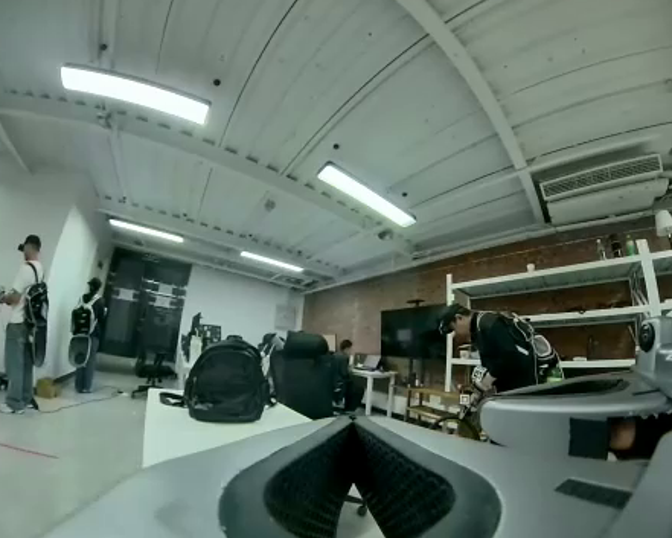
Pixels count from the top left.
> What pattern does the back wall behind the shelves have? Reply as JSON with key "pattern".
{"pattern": "brick"}
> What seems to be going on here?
People wearing backpacks working in a workshop or office
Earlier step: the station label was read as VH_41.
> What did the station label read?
VH_41
> How far would I have to move to get from the spot at [328, 297] to the spot at [555, 287] in a straight line in meters? Round it.
4.4 m
> How far is the spot at [310, 122] located from the bag near [229, 381] in meters? Round it.
2.0 m
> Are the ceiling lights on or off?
On
